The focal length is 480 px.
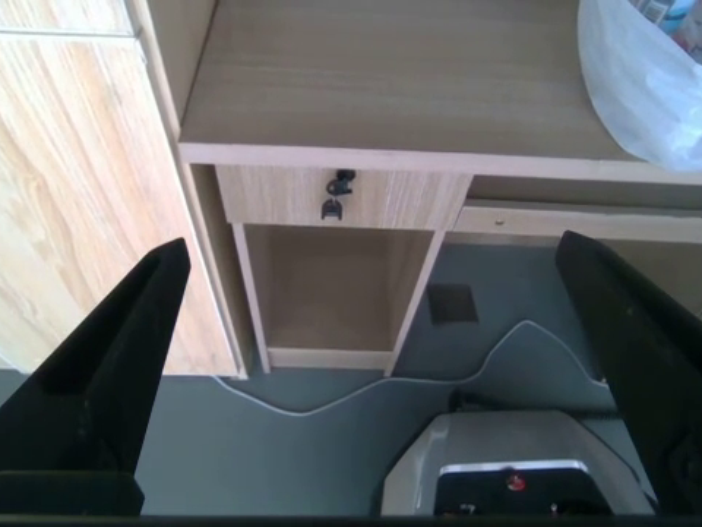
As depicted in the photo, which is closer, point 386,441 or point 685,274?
point 685,274

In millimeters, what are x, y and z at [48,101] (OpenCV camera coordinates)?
(-287, -154, 437)

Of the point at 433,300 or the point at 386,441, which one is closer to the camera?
the point at 386,441

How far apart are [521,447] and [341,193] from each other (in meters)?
0.538

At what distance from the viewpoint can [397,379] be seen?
1.095 metres

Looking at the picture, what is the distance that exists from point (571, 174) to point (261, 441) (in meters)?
0.795

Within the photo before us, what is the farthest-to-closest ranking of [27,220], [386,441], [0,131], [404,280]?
1. [386,441]
2. [404,280]
3. [27,220]
4. [0,131]

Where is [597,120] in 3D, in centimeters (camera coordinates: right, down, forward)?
(27.8, -16.1, 55.4)

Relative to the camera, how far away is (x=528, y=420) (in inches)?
33.62

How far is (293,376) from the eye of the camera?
108.2 centimetres

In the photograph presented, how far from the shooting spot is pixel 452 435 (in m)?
0.798

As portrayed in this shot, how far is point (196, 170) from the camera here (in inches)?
21.11

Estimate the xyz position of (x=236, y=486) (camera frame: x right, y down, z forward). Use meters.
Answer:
(-0.234, 0.455, 0.945)

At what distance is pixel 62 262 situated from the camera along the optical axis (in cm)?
64.8

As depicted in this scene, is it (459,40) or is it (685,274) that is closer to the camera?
(459,40)

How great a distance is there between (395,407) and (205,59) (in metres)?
0.800

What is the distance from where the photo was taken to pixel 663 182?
54.1 cm

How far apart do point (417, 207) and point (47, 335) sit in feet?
2.316

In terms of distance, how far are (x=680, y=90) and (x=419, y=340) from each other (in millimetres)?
787

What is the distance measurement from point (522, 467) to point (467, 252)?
2.129 feet

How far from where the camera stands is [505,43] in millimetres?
626

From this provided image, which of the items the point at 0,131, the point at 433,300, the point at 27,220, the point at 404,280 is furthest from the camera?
the point at 433,300

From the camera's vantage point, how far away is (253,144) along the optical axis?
0.490m
